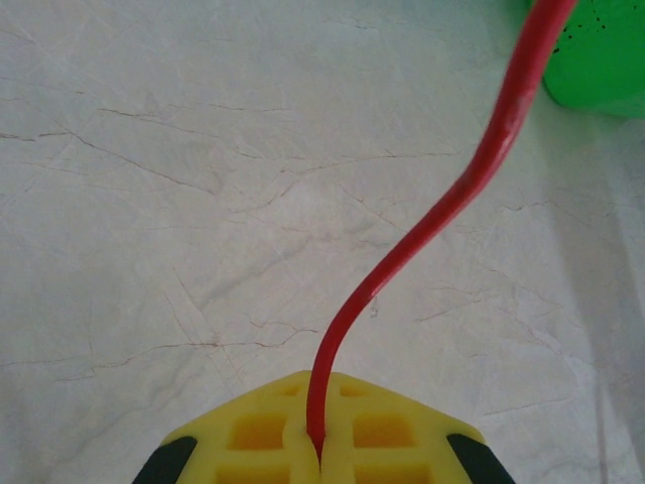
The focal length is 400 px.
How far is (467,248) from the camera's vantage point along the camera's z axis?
0.859 feet

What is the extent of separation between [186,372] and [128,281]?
0.146ft

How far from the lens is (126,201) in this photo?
0.526ft

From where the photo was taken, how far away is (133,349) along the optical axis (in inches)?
6.12

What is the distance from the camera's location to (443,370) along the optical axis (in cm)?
23.8

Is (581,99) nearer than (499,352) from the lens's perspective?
No

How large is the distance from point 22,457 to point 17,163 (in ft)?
0.338

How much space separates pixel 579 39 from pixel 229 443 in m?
0.362

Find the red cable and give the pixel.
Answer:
(442, 212)

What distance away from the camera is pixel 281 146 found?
7.86 inches

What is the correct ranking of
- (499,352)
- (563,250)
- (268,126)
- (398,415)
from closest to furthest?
(398,415)
(268,126)
(499,352)
(563,250)

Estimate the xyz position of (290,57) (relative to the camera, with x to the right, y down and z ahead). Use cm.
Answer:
(-1.4, -9.8, 20.8)

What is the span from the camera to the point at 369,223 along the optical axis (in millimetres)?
223

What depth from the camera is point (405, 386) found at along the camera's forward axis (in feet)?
0.729

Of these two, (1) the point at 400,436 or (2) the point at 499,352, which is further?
(2) the point at 499,352

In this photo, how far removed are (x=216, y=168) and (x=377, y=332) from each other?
120 millimetres

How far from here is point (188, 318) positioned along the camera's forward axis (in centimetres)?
16.7

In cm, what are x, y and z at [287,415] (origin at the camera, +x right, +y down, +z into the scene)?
(-0.5, 3.1, 7.1)
